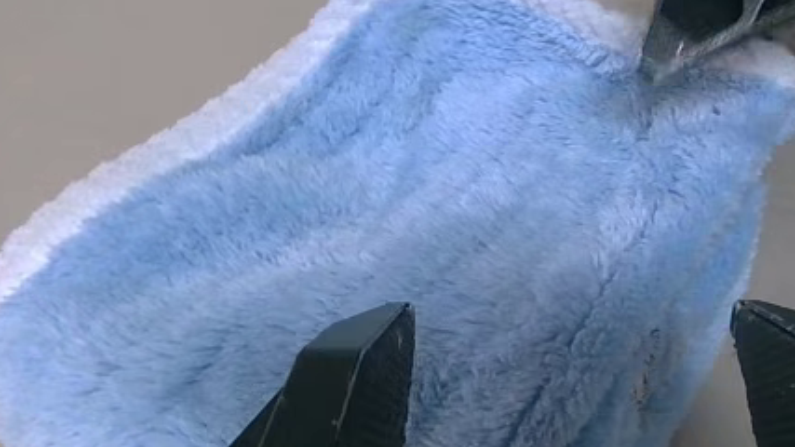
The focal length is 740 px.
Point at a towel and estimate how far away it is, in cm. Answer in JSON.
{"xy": [468, 284], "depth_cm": 13.4}
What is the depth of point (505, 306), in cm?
12.6
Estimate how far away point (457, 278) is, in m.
0.14
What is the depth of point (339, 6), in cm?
17.5
